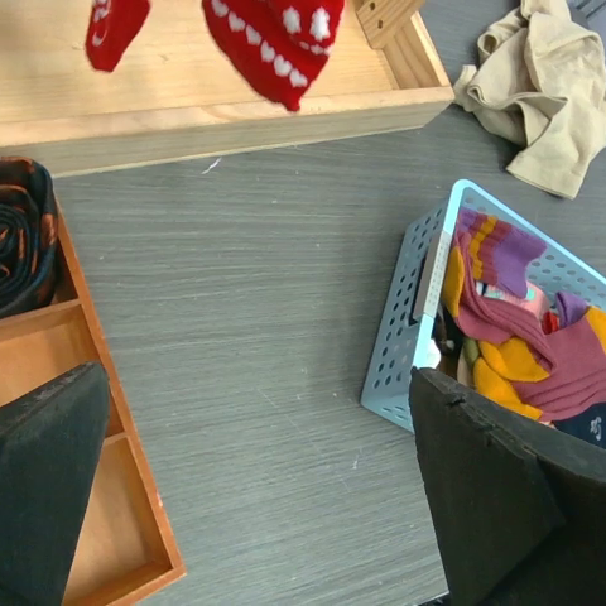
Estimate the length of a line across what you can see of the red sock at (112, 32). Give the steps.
Actual size: about 2.4 cm
Endpoints: (89, 28), (133, 37)
Size in pixels = sqrt((133 - 89)^2 + (37 - 28)^2) = 45 px
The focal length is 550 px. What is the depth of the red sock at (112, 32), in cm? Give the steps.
Depth = focal length * actual size / size in pixels = 550 * 2.4 / 45 = 29.3 cm
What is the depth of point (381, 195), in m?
0.535
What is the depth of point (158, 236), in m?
0.417
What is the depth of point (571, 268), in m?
0.512
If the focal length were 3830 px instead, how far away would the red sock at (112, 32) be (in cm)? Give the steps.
Depth = focal length * actual size / size in pixels = 3830 * 2.4 / 45 = 204.3 cm
